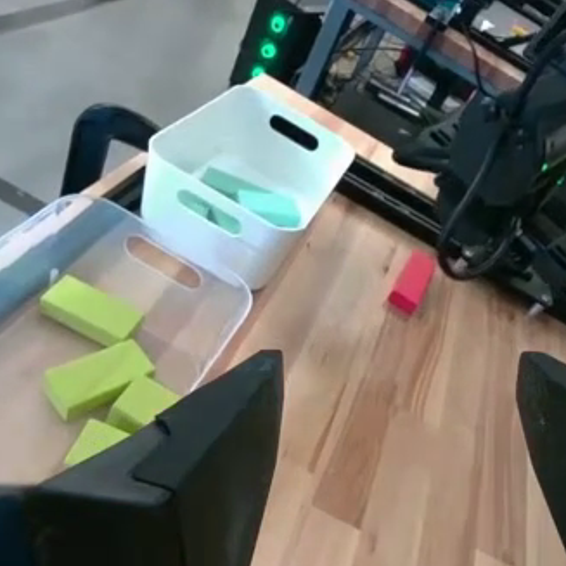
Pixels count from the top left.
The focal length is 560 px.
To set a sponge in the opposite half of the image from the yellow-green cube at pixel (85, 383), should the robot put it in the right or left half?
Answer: right
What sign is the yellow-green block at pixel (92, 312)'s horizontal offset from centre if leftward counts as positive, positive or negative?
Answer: positive
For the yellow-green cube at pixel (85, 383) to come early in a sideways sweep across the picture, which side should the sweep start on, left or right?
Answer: left
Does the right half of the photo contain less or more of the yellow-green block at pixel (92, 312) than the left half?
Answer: less
